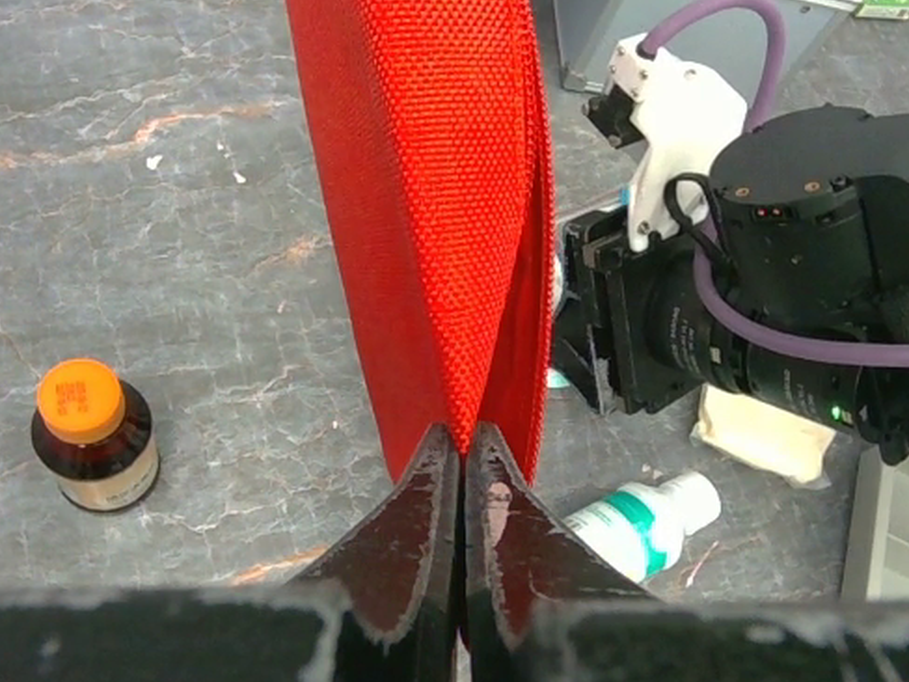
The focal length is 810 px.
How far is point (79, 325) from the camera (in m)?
0.402
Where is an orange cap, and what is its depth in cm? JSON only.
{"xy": [81, 399], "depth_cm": 29.2}
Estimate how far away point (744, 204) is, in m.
0.252
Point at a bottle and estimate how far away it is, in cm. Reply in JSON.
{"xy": [634, 526], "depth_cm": 38.9}
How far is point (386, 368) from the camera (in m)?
0.157
